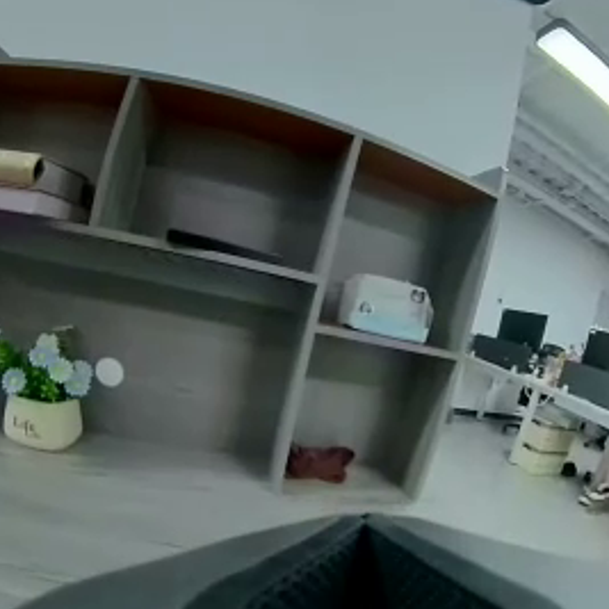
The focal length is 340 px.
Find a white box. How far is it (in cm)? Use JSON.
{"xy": [386, 313], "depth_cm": 51.7}
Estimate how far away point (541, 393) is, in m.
2.61
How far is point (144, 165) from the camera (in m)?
0.44
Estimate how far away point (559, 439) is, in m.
2.58
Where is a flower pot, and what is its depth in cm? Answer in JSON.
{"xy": [42, 418], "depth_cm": 39.1}
